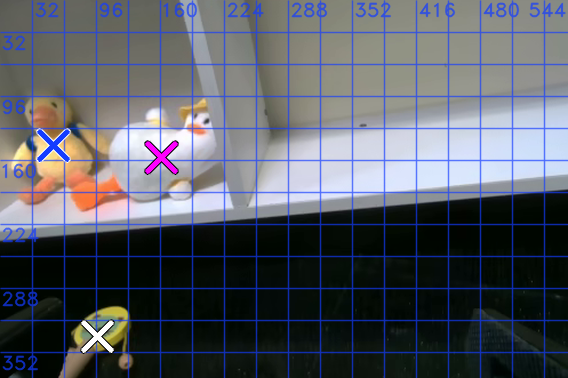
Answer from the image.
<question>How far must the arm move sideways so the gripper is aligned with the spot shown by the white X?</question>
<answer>left: 0.139 m</answer>
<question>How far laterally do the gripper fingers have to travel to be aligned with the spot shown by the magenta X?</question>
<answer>left: 0.094 m</answer>
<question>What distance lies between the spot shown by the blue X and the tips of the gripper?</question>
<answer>0.403 m</answer>
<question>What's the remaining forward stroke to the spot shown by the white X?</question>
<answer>0.122 m</answer>
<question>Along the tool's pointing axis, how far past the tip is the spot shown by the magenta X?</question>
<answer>0.228 m</answer>
